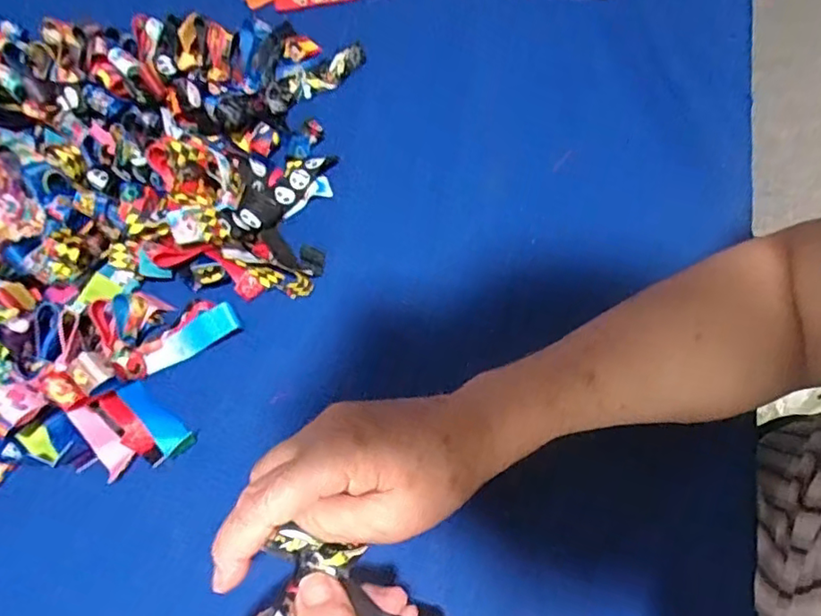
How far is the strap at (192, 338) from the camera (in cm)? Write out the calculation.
Opposite edges: (144, 363), (234, 311)
Physical size ≈ 7.2 cm
Size in the image = √((234 - 144)² + (363 - 311)²) = 104 px
Focal length ≈ 600 px
Distance = focal length · physical size / size in the image = 600 · 7.2 / 104 = 41.5 cm
